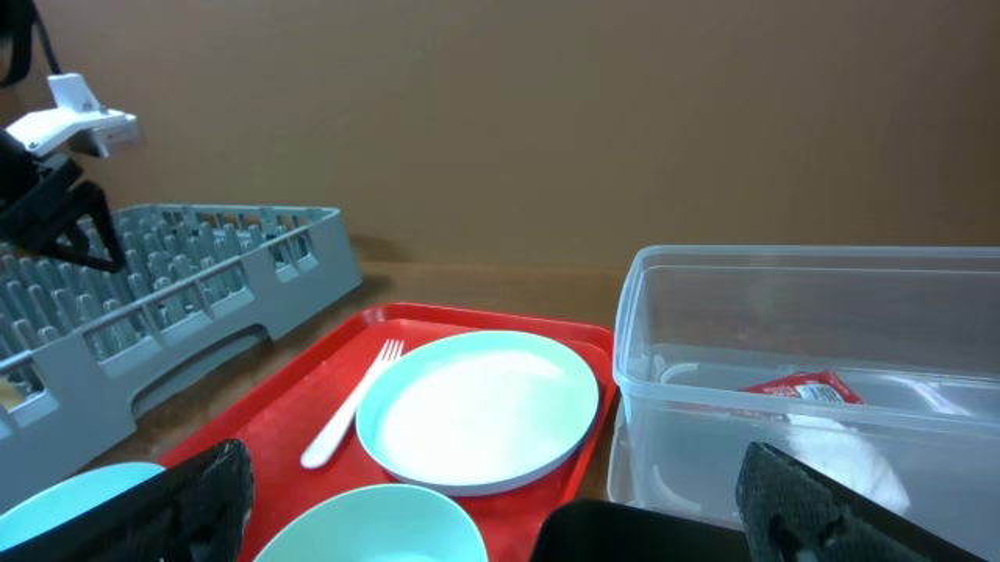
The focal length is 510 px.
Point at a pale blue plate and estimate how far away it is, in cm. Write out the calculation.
Location: (477, 412)
Edge pixels: (358, 413), (594, 413)
Span in pixels = 594 - 358 = 236 px
Physical span ~ 17.9 cm
Distance from the camera = focal length * physical span / span in pixels = 510 * 17.9 / 236 = 38.7 cm
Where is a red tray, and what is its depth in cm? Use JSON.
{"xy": [275, 420], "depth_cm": 42.1}
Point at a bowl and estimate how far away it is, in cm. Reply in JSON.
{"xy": [391, 522], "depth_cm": 27.7}
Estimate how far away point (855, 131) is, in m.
0.474
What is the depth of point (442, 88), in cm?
59.4
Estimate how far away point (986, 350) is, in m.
0.343
